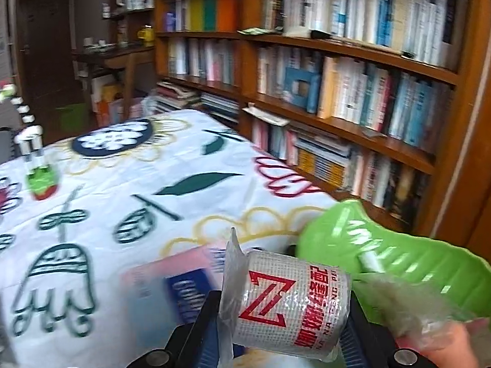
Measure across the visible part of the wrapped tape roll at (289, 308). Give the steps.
Real size ~ 4.4 cm
Edge pixels: (221, 298), (348, 312)
Size in pixels = sqrt((348 - 221)**2 + (312 - 298)**2) = 128 px
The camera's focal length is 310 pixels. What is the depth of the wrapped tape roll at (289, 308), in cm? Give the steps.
Depth = focal length * real size / size in pixels = 310 * 4.4 / 128 = 10.7 cm
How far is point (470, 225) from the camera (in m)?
0.950
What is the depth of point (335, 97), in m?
0.956
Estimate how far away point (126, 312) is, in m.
0.229
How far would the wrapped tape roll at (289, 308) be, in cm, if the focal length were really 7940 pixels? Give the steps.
Depth = focal length * real size / size in pixels = 7940 * 4.4 / 128 = 272.9 cm
